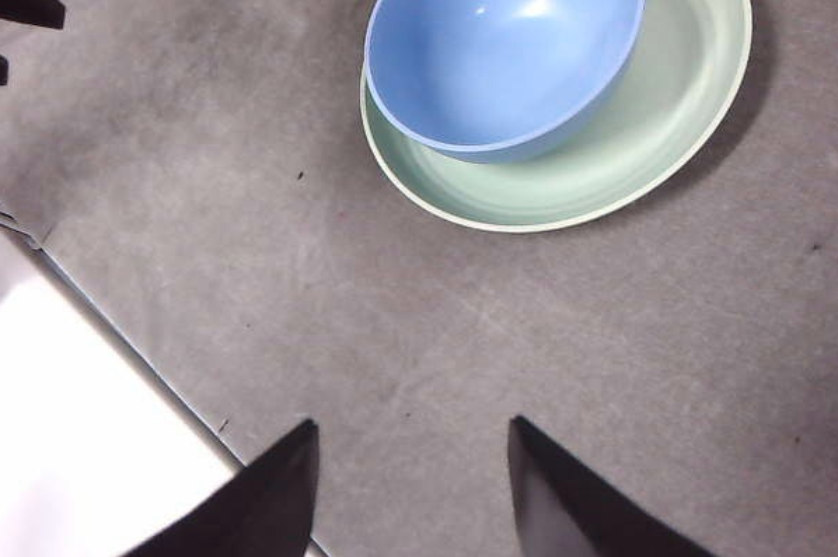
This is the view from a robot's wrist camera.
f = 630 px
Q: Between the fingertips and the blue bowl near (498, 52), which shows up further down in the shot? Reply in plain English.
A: In the shot, the fingertips appear further down.
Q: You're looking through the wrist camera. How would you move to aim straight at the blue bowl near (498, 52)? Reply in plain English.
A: Translate 48 mm to the right and 67 mm up.
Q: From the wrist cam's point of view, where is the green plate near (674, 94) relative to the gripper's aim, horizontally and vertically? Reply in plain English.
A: You'd go 129 mm to the right and 48 mm up.
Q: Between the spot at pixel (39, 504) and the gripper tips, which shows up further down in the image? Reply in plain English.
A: In the image, the spot at pixel (39, 504) appears further down.
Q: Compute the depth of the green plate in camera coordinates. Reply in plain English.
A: Roughly 312 mm from the viewpoint.
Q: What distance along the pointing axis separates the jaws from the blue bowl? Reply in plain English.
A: That'd be 268 mm.
